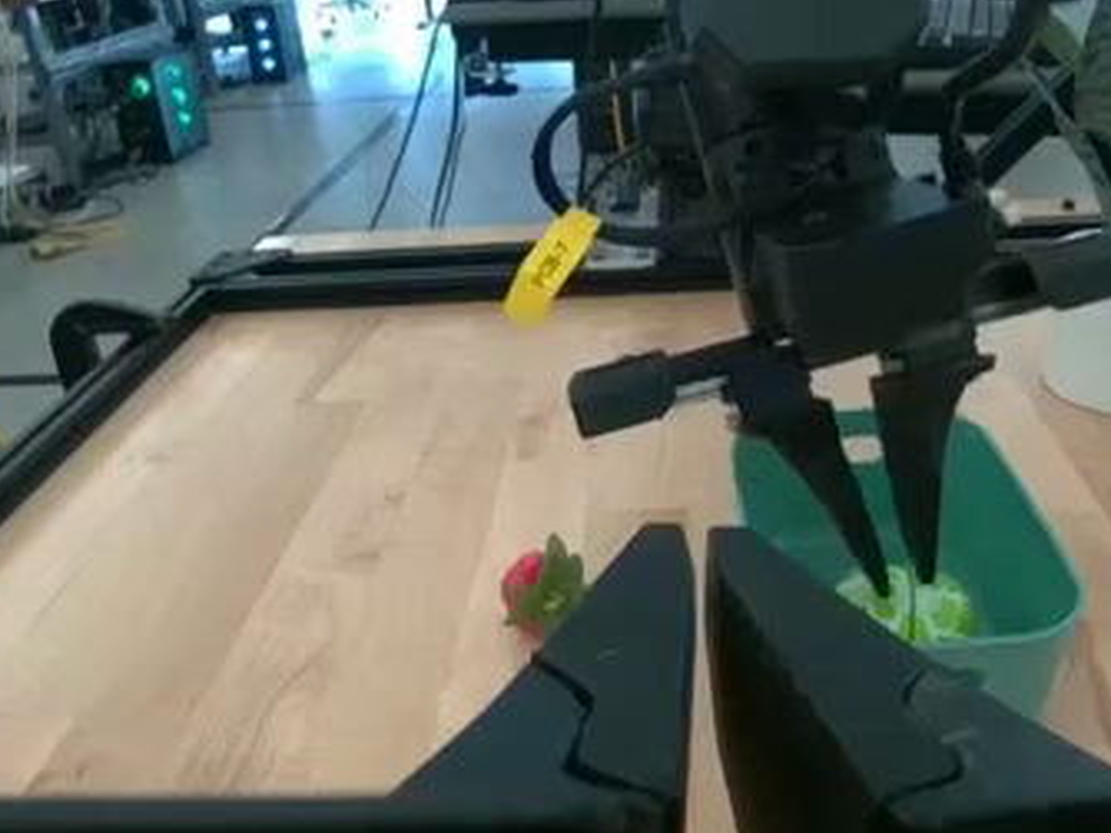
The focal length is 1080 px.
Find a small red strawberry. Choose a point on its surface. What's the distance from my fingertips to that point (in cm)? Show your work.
Where the fingertips would meet: at (705, 584), depth ≈ 11.0 cm
Small red strawberry: at (542, 582), depth ≈ 42.4 cm
Ahead = object depth − fingertip depth = 42.4 − 11.0 = 31.4 cm
Right of the fingertips ≈ -3.5 cm
Down from the fingertips ≈ 5.4 cm
Total distance = √(ahead² + right² + down²) = √(31.4² + (-3.5)² + 5.4²) = 32.1 cm
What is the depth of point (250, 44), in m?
5.065
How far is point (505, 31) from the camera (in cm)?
120.8
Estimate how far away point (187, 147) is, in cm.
482.9
